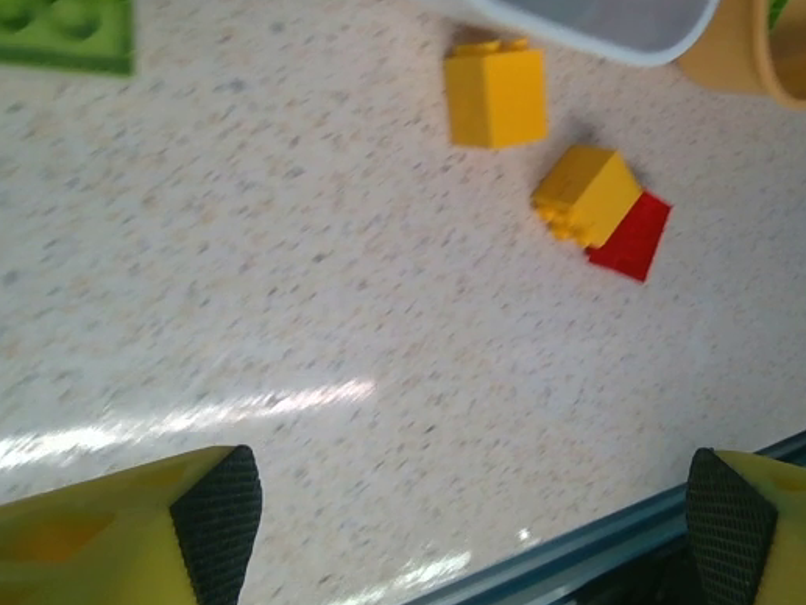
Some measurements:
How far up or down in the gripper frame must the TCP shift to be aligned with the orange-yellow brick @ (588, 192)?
Down: 0.032 m
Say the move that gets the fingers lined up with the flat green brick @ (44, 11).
Left: 0.126 m; up: 0.057 m
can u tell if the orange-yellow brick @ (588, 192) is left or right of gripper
Right
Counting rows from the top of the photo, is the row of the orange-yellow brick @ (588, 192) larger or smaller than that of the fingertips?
Smaller
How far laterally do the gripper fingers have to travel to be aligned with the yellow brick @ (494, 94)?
Right: 0.008 m
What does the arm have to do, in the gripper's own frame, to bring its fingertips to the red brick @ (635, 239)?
Right: 0.088 m; down: 0.070 m; forward: 0.235 m
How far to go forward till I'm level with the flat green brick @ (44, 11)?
Roughly 0.118 m
